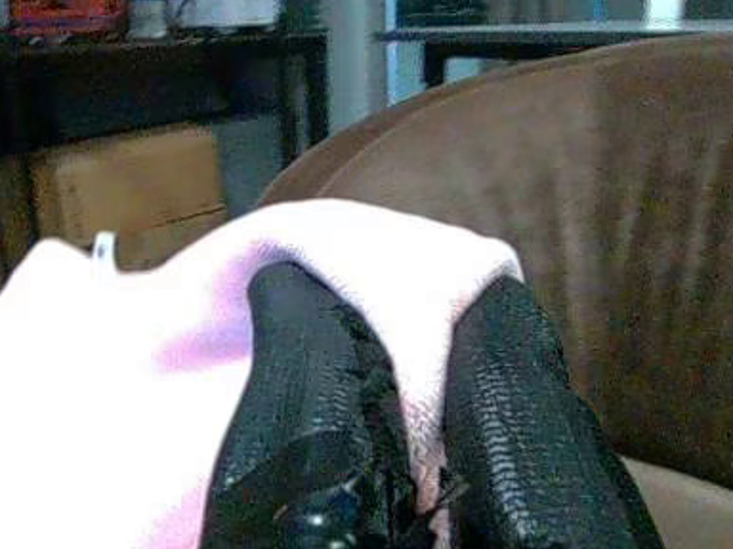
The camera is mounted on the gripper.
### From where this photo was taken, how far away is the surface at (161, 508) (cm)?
9.1 centimeters

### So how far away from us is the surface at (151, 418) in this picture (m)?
0.106 meters

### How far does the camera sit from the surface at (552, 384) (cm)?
7.1 centimeters

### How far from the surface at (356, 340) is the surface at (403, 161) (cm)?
59.8 centimeters

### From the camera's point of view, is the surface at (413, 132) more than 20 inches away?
yes

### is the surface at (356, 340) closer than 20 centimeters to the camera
yes

